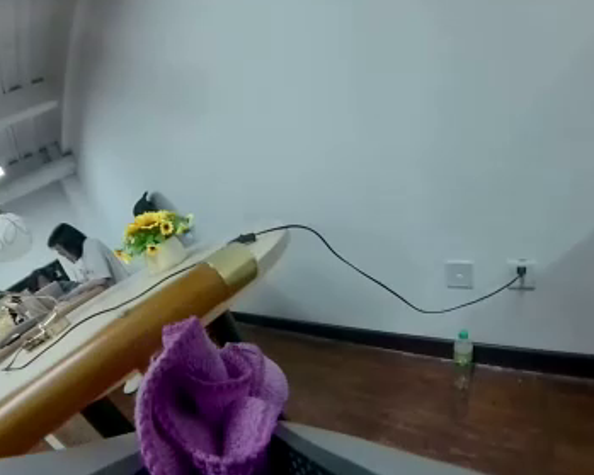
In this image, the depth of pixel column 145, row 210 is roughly 1.751 metres.
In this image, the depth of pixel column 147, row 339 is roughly 0.101 metres.
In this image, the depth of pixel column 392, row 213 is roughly 0.859 metres.
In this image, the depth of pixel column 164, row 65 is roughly 1.136 metres.
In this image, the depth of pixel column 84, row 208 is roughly 3.021 metres.
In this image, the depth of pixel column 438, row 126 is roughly 0.680 metres.
